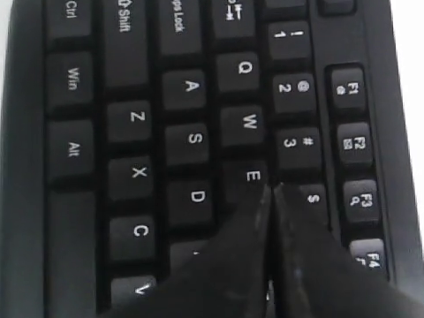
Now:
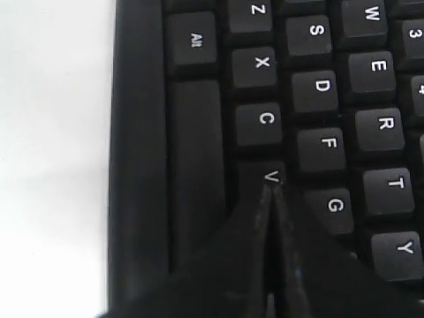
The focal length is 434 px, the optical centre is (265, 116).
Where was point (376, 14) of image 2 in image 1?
[254, 122]
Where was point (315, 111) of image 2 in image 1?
[189, 223]
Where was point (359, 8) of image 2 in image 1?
[237, 116]
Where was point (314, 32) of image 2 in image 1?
[192, 140]
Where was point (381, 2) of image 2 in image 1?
[259, 109]
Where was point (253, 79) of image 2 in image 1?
[129, 189]
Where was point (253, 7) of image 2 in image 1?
[133, 114]
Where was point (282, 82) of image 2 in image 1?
[157, 193]
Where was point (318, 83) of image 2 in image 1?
[193, 194]
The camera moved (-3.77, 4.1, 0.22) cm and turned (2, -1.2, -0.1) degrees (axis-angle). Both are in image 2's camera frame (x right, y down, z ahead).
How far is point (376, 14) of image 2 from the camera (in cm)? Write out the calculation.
Match in image 1: (254, 122)
Lens distortion: small
Corrected for the turn = (254, 122) rotated by (-2, 1.2, 0.1) degrees = (263, 137)
Parallax in y = 137 − 14 = 123 px
Pixels from centre = 137 − 116 = 21 px
Depth = (focal length × move down − pixels from centre × move ahead) / parallax = (434 × 4.1 − 21 × 0.22) / 123 = (1779.4 − 4.62) / 123 = 1774.78 / 123 = 14.4 cm
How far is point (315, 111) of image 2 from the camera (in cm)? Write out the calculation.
Match in image 1: (189, 223)
Lens distortion: small
Corrected for the turn = (189, 223) rotated by (-2, 1.2, 0.1) degrees = (197, 239)
Parallax in y = 239 − 111 = 128 px
Pixels from centre = 239 − 116 = 123 px
Depth = (focal length × move down − pixels from centre × move ahead) / parallax = (434 × 4.1 − 123 × 0.22) / 128 = (1779.4 − 27.06) / 128 = 1752.34 / 128 = 13.7 cm
